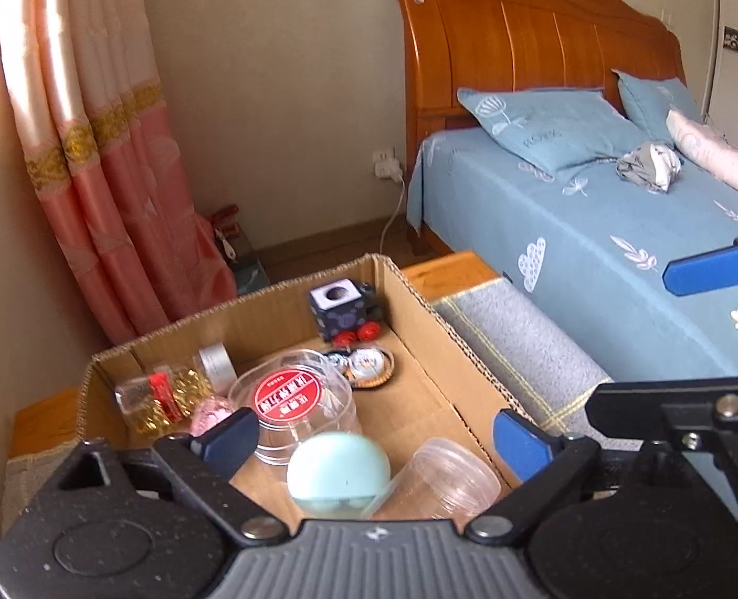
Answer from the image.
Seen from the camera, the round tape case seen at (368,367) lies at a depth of 28.9 centimeters.
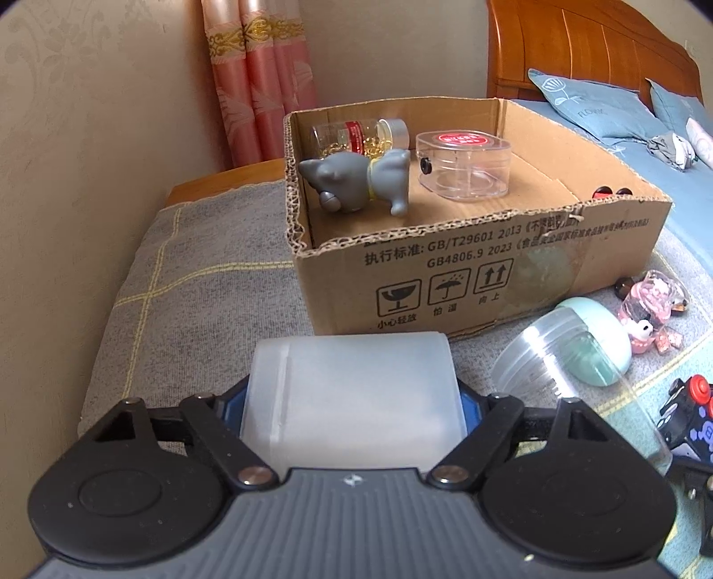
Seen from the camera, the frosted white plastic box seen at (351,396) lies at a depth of 11.2 centimeters.
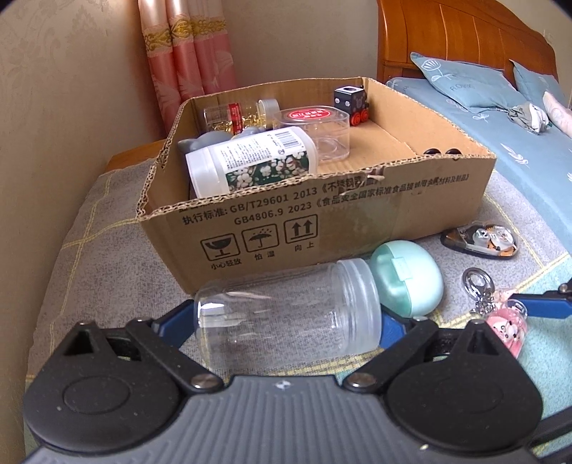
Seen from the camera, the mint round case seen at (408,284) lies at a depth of 15.1 centimeters.
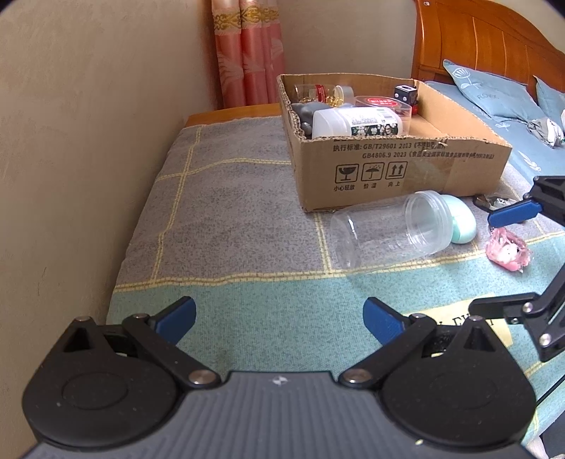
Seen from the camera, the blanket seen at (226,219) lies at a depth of 24.5 centimeters.
